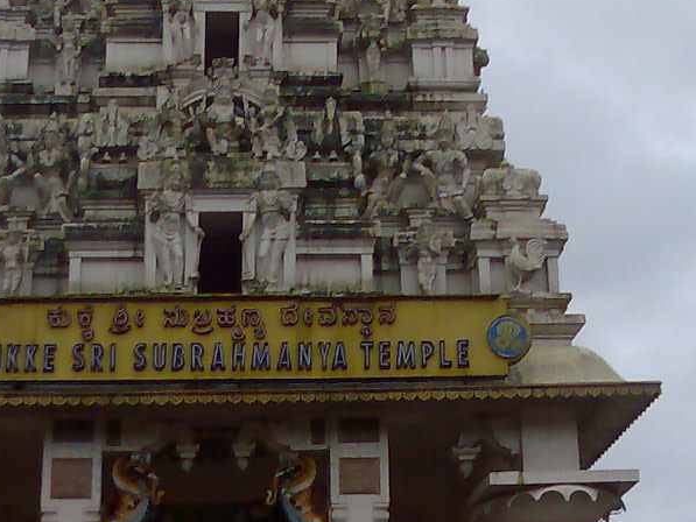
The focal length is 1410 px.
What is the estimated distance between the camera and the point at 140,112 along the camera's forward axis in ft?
71.9

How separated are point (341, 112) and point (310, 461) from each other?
660 cm

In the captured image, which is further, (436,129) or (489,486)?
(436,129)

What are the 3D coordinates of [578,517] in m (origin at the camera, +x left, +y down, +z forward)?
(-2.85, 3.18, 17.63)

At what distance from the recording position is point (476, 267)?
20397 mm

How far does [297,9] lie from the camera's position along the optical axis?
76.8 ft

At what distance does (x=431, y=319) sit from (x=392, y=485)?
413cm

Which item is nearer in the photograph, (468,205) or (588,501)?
(588,501)

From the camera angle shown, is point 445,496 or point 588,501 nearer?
point 588,501

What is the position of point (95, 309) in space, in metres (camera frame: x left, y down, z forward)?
(3.19, 0.61, 17.57)

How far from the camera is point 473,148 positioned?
21.9 metres

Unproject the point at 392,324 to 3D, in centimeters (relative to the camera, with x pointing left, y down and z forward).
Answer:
(-55, 80, 1781)

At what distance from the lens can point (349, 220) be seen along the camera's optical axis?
68.0 ft

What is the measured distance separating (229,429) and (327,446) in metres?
1.28

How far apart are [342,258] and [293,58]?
4.28 meters

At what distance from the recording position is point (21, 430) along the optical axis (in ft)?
58.5

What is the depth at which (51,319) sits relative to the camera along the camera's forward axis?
57.4 feet

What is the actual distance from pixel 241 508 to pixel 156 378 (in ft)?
15.9

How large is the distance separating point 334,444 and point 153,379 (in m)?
2.49

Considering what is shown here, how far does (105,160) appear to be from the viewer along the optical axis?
21.3m

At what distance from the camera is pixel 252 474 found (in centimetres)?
2062
